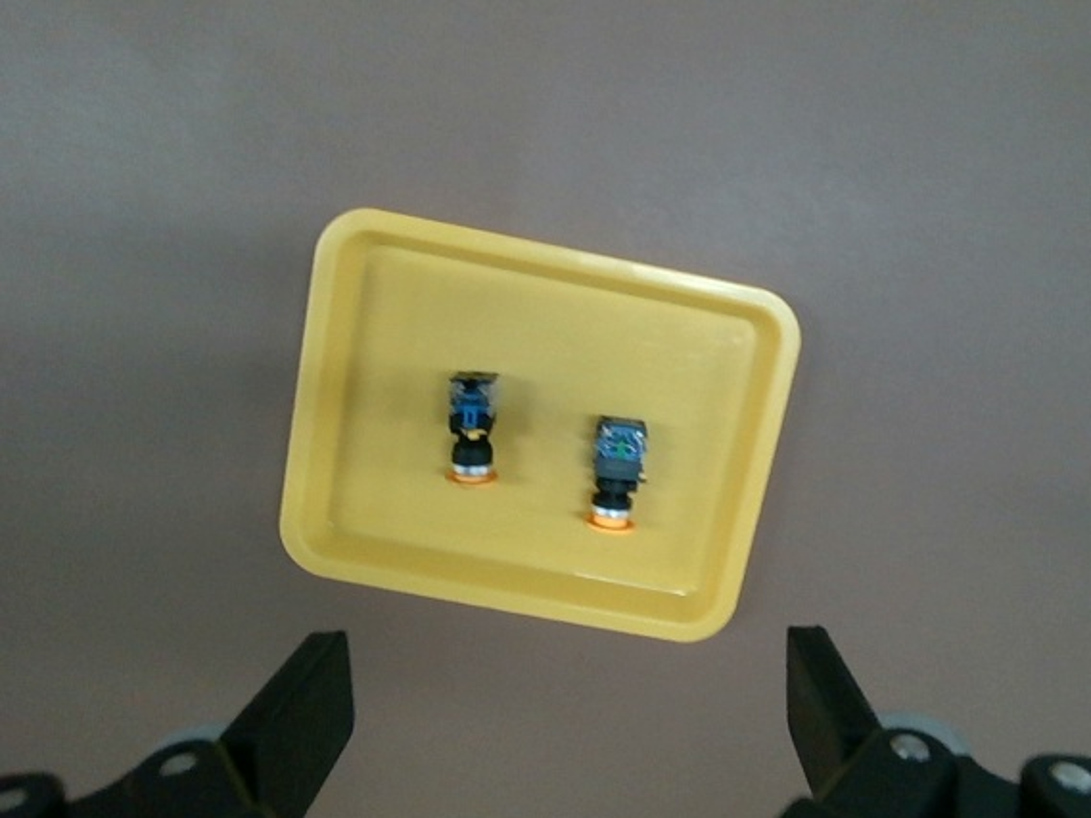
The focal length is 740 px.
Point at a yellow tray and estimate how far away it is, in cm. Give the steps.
Location: (374, 454)
Endpoints: (297, 383), (768, 475)
Span in pixels = sqrt((768 - 297)^2 + (475 - 383)^2) = 480 px
Physical span: about 33.2 cm
Distance = focal length * physical span / span in pixels = 740 * 33.2 / 480 = 51.2 cm
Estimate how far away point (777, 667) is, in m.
0.572
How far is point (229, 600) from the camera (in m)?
0.561
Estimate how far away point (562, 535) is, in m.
0.554
